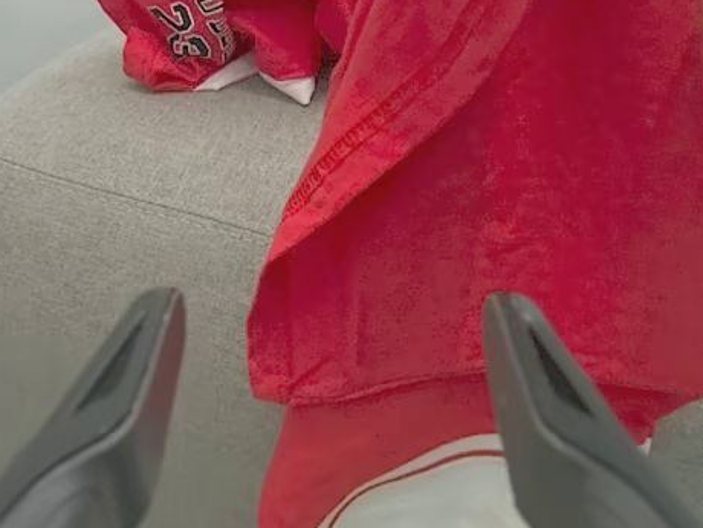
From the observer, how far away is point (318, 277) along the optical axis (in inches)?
10.47

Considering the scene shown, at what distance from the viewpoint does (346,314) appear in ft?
0.897

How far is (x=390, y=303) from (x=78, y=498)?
0.206 meters

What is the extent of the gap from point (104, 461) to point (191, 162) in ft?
1.000

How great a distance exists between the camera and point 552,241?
257 millimetres

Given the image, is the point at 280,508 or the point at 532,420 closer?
the point at 532,420

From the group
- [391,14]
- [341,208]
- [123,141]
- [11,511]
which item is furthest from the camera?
[123,141]

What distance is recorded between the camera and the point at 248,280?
342 millimetres

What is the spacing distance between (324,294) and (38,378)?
0.206 m

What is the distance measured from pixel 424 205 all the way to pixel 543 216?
0.132 ft

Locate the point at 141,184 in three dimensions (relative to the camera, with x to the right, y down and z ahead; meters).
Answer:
(-0.103, -0.039, 0.361)

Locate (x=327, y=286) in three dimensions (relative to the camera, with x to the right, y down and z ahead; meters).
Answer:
(-0.008, 0.008, 0.268)

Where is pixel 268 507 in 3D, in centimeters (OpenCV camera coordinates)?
(-3.7, 11.0, 33.3)

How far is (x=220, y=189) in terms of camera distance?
1.173ft

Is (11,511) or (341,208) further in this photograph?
(341,208)

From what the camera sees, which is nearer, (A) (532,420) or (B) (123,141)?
(A) (532,420)

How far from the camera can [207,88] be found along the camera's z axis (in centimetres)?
40.4

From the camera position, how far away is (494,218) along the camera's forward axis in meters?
0.257

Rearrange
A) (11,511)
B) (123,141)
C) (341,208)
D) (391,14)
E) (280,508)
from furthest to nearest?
(123,141) > (280,508) > (341,208) > (391,14) > (11,511)

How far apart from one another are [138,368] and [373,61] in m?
0.155

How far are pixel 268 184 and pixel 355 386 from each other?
4.73 inches

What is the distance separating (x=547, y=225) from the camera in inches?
10.06

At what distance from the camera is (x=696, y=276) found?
248 mm
